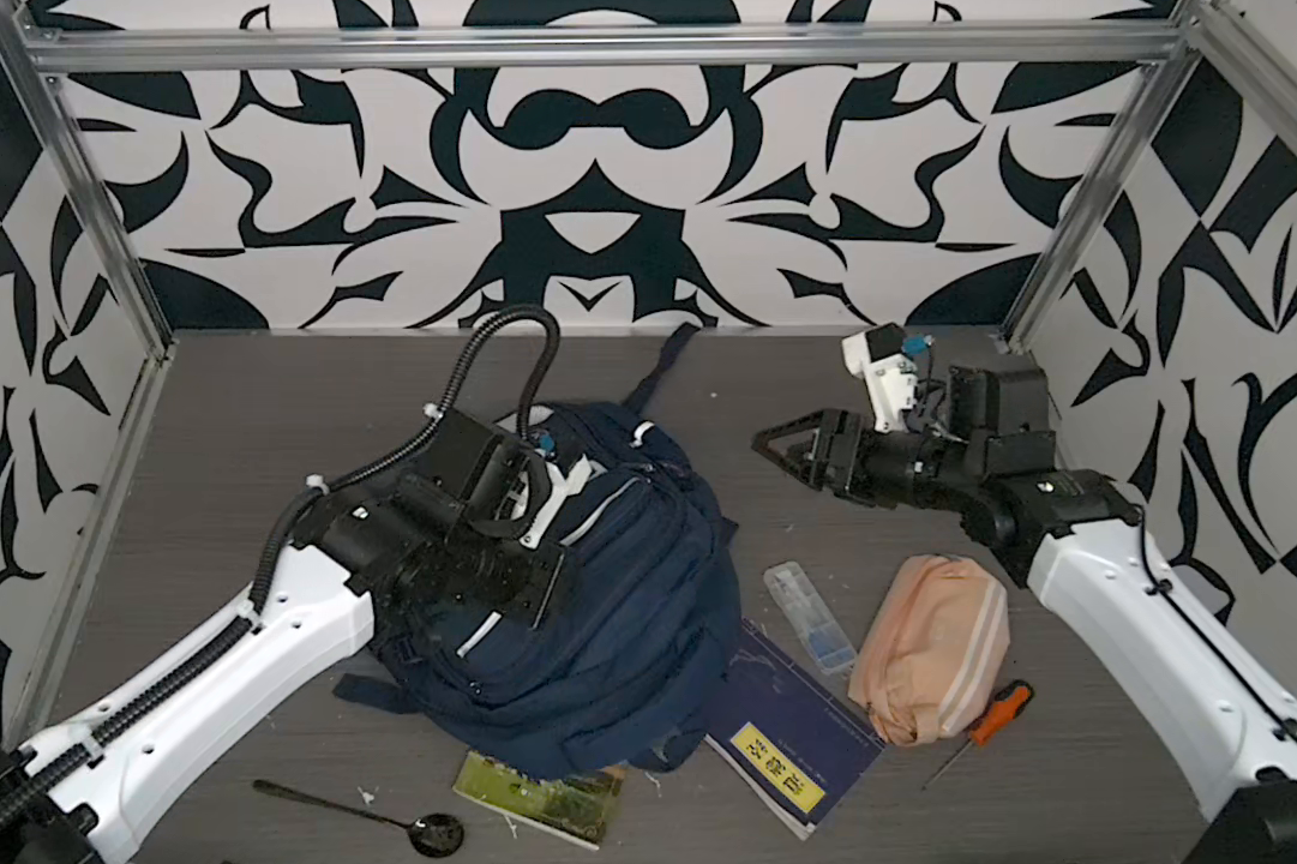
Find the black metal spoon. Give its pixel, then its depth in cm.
(440, 835), 80.7 cm
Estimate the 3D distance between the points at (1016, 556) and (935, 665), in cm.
35.6
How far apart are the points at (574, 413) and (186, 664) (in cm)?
65.5
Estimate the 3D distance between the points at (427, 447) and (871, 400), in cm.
36.6
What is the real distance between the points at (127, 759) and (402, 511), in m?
0.221
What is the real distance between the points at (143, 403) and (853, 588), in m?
0.942
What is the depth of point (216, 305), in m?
1.247
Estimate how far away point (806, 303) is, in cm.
126.1
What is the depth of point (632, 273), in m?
1.226
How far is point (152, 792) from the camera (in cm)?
44.8
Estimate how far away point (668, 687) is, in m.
0.722
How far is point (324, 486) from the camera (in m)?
0.587
